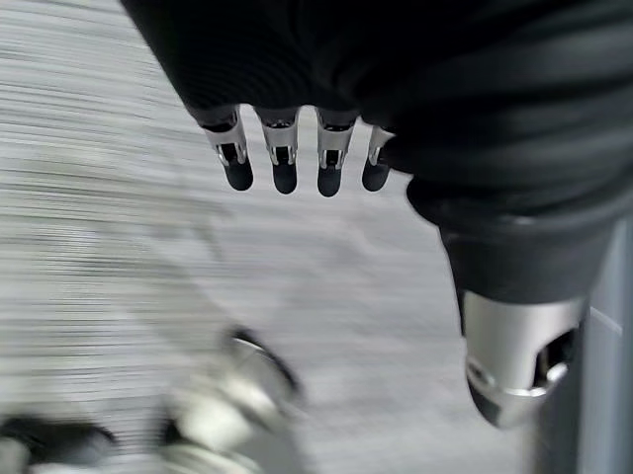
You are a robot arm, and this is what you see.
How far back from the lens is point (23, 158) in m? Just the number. 0.494
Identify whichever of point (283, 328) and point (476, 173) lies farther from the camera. point (283, 328)
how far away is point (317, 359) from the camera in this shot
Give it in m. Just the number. 0.579
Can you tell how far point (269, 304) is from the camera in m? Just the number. 0.566
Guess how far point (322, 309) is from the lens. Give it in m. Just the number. 0.590
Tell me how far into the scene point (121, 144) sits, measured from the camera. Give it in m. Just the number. 0.530
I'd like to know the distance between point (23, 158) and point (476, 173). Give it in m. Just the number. 0.681
